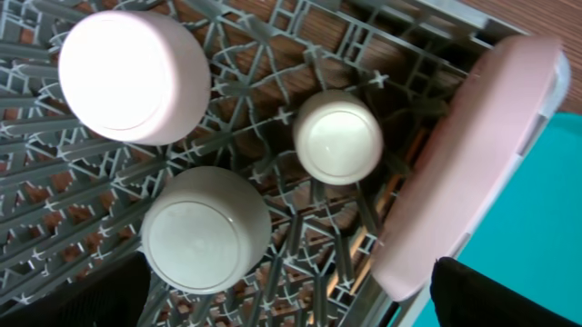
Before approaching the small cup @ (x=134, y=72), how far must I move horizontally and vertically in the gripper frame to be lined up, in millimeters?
left: 118 mm, up: 37 mm

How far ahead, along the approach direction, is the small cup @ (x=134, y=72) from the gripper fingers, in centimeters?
~15.8 cm

